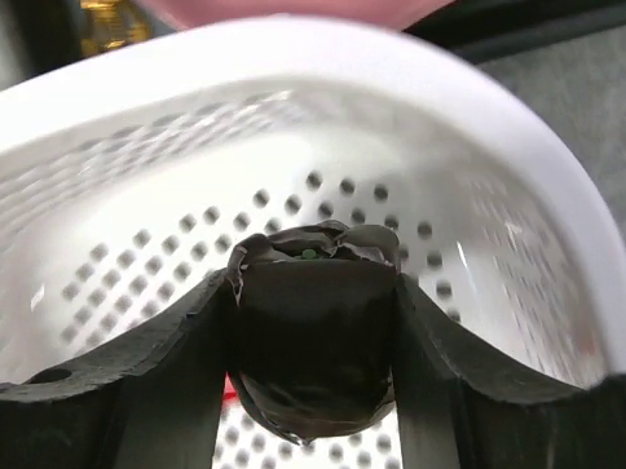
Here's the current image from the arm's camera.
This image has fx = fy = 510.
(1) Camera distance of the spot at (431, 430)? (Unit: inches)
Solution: 3.1 inches
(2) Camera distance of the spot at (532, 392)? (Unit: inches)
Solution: 2.6 inches
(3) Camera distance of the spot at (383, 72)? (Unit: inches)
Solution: 3.5 inches
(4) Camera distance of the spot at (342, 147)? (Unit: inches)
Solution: 6.9 inches
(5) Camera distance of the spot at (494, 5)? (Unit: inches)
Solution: 6.2 inches
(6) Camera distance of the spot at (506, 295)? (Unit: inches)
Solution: 6.9 inches
